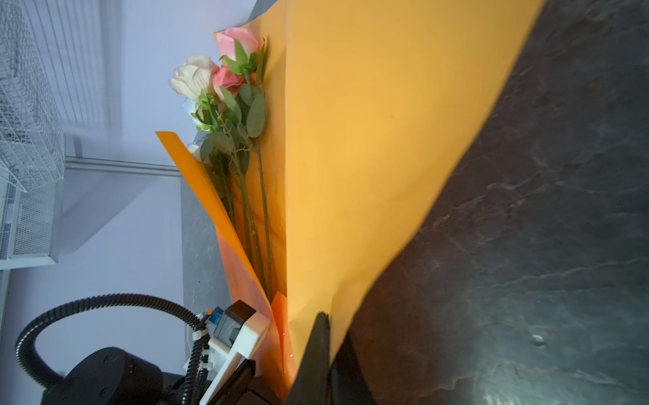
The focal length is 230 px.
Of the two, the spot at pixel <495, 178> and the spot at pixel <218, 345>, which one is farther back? spot at pixel <218, 345>
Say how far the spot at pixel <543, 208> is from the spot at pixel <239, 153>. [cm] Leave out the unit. 35.7
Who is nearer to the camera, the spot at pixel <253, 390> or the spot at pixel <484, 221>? spot at pixel <484, 221>
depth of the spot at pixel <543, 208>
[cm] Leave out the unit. 10.8
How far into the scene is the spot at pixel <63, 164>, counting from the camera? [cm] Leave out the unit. 53.7
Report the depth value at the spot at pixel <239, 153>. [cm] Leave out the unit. 36.0
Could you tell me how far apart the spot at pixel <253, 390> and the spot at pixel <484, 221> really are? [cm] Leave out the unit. 27.5
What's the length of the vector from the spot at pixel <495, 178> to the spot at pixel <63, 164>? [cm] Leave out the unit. 82.8
